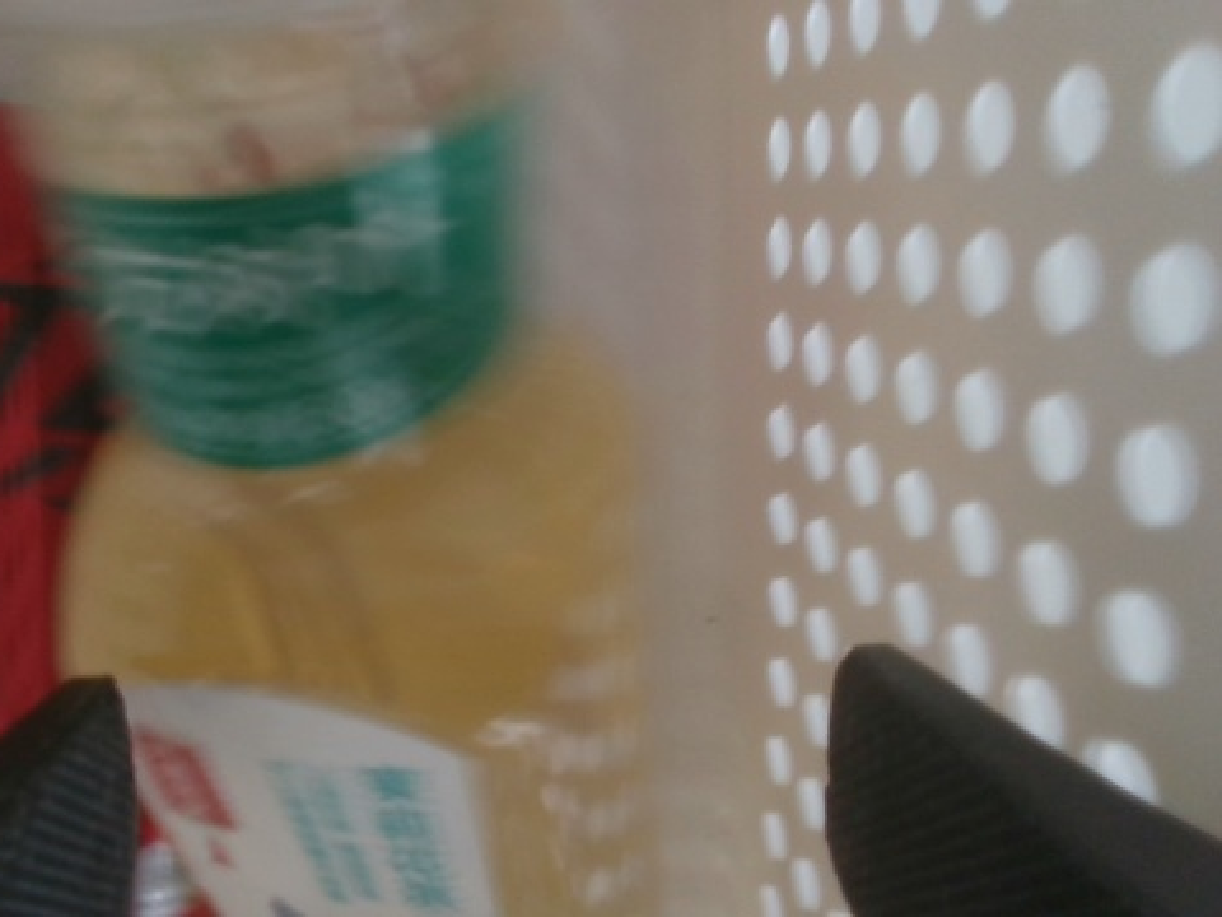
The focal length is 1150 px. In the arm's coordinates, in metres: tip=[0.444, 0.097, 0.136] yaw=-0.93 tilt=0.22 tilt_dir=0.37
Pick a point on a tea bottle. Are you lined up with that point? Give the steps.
Tea bottle: pixel (375, 485)
Going straight down, the gripper lands at: (452, 577)
Error right in the image ≈ -0.013 m
Error up in the image ≈ 0.016 m
Image right, in the arm's axes = (cos(yaw), sin(yaw)) = (cos(-0.93), sin(-0.93)) = (0.598, -0.802)
Image up, in the arm's axes = (-sin(yaw), cos(yaw)) = (0.802, 0.598)
Move = error right × image right + error up × image up = -0.013 × (0.598, -0.802) + 0.016 × (0.802, 0.598) = (0.005, 0.020) m
New position = tip + move = (0.444, 0.097) + (0.005, 0.020) = (0.449, 0.117) m
Length of the move = √(0.005² + 0.020²) = 0.021 m
Lined up (within 0.02 m)? 0.021 ≥ 0.02, so no
